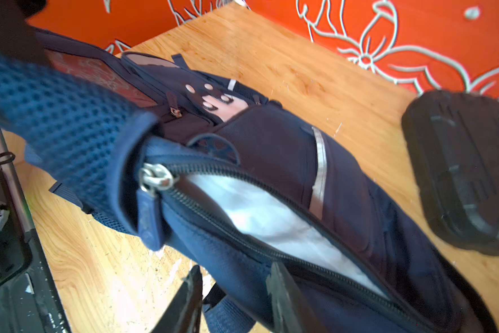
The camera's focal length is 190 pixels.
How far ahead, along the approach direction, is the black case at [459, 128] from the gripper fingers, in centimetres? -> In the pointing direction, the distance still to close between the jaws and the black case at [459, 128] is 21.8 centimetres.
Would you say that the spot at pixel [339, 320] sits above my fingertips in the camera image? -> No.
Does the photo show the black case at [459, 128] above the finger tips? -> Yes.
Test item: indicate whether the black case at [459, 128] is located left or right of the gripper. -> From the hand's current position, the black case at [459, 128] is to the right.
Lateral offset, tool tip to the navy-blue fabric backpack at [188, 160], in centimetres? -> The sideways correction needed to align the end effector with the navy-blue fabric backpack at [188, 160] is 1.9 centimetres left.
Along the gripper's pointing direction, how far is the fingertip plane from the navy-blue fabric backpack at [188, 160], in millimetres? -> In the gripper's forward direction, the gap from the tips to the navy-blue fabric backpack at [188, 160] measures 7 millimetres.
